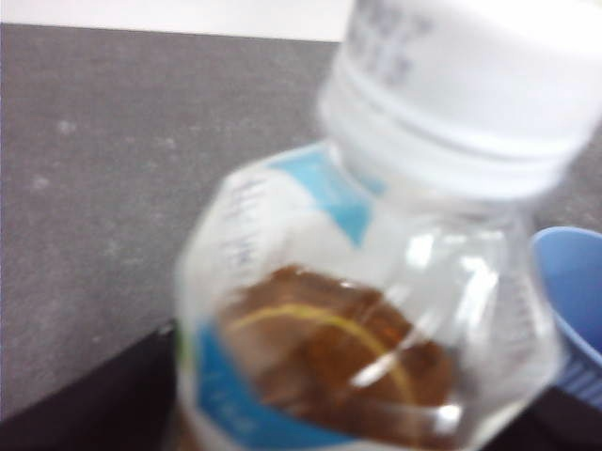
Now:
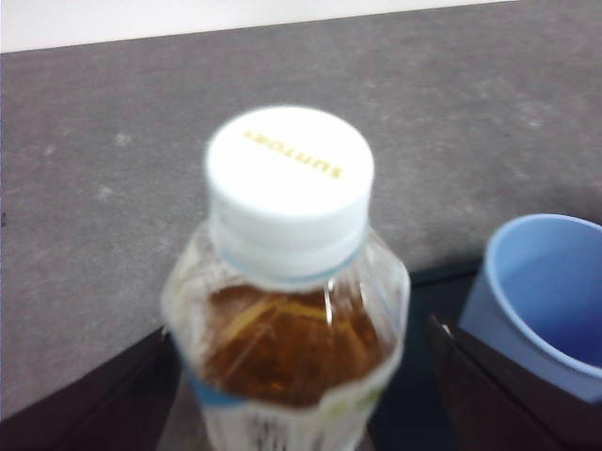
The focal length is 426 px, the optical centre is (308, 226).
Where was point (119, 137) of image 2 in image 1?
[62, 125]
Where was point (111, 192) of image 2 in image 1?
[48, 183]
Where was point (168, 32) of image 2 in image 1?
[125, 25]
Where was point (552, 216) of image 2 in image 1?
[576, 230]
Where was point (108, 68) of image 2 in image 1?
[52, 52]
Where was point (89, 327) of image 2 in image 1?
[10, 344]
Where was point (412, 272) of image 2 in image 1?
hidden
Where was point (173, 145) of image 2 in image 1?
[127, 139]
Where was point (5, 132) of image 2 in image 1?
out of view
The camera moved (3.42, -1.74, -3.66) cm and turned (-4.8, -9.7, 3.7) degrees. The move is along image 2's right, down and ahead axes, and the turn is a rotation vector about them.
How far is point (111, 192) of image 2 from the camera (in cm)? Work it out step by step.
Same point in image 1: (48, 183)
Lens distortion: small
With the camera's turn undone = (48, 183) rotated by (4.8, 9.7, -3.7) degrees = (133, 165)
Parallax in y = 165 - 192 = -27 px
Pixels from centre = 165 - 226 = -61 px
Depth = (focal length × move down - pixels from centre × move ahead) / parallax = (426 × (-1.74) - (-61) × (-3.66)) / (-27) = (-741.24 - 223.26) / (-27) = -964.5 / (-27) = 35.7 cm
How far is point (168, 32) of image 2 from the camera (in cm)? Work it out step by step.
Same point in image 1: (125, 25)
Lens distortion: small
With the camera's turn undone = (125, 25) rotated by (4.8, 9.7, -3.7) degrees = (186, 3)
Parallax in y = 3 - 32 = -29 px
Pixels from centre = 3 - 226 = -223 px
Depth = (focal length × move down - pixels from centre × move ahead) / parallax = (426 × (-1.74) - (-223) × (-3.66)) / (-29) = (-741.24 - 816.18) / (-29) = -1557.42 / (-29) = 53.7 cm
